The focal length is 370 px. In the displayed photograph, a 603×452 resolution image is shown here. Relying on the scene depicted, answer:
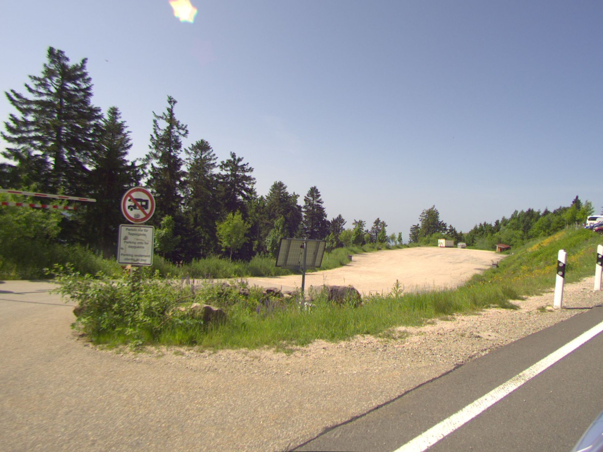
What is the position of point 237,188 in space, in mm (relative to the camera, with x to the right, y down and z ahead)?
(-10919, -6244, 65348)

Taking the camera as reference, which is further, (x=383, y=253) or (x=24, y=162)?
(x=383, y=253)

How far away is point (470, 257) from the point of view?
7639 centimetres

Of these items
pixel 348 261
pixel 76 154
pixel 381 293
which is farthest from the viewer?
pixel 348 261

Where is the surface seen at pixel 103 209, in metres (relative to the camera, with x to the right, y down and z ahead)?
(-22.37, -1.81, 43.32)

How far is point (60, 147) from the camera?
3922 cm

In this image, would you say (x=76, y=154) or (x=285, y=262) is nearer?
(x=285, y=262)

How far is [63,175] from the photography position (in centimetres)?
3919

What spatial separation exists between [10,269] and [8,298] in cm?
490

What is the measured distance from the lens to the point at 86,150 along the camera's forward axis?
40.4 m

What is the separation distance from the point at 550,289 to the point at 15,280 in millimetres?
16461

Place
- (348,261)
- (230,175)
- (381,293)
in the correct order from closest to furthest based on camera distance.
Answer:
(381,293)
(348,261)
(230,175)

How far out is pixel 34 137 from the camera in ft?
131

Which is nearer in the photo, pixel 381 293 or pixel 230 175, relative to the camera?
pixel 381 293

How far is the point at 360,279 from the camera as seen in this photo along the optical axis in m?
36.5

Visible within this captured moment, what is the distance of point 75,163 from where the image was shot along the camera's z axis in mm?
40574

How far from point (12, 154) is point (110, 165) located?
9071 millimetres

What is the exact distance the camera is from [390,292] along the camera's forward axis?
27.8 metres

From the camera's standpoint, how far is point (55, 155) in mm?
41301

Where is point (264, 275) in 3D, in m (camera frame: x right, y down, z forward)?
(-3.12, 4.09, 32.34)

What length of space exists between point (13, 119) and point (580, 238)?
6030 centimetres

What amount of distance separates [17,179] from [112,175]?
863 cm

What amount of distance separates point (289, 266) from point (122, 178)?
33.5 m
